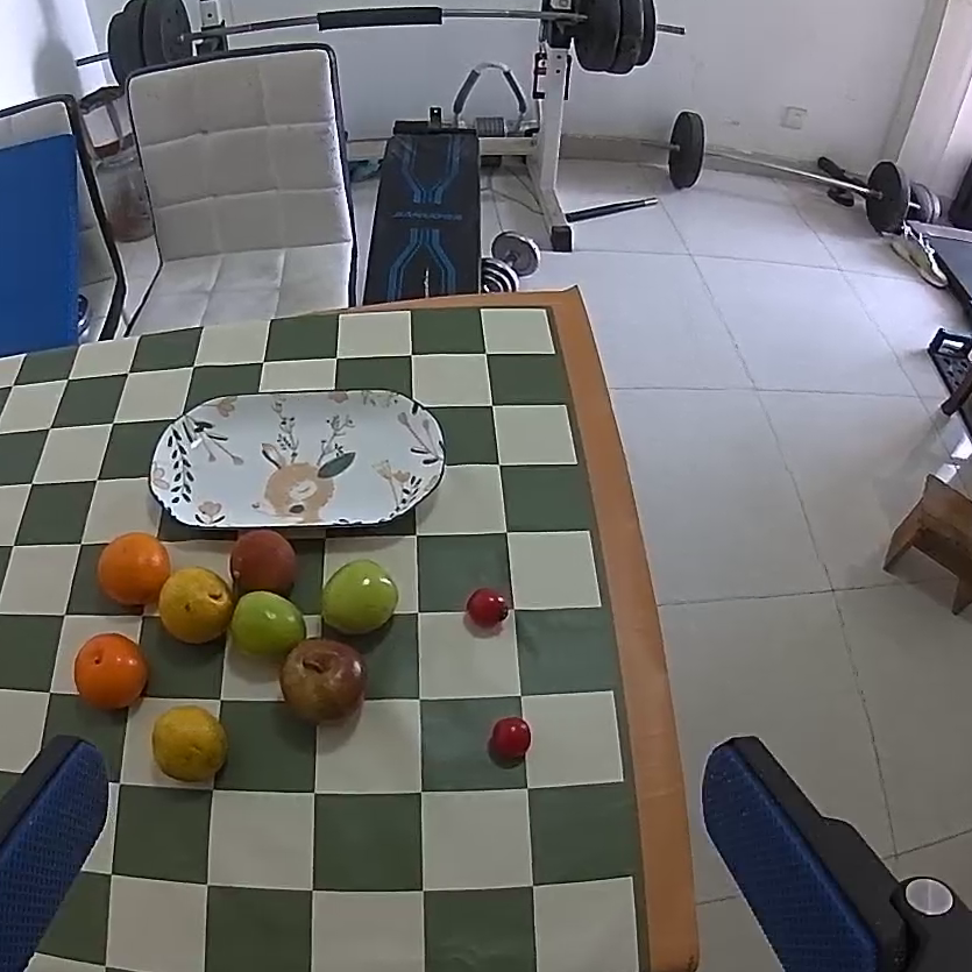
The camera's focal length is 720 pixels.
Query: If both were equally far from the lens, would the oval patterned plate near x=277, y=456 block less of the view behind it than the green apple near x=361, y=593?
Result: No
Query: If a camera held a short fixed distance away must tile images to capture a whole object, which of the green apple or the oval patterned plate near x=277, y=456 would need fewer tiles?
Result: The green apple
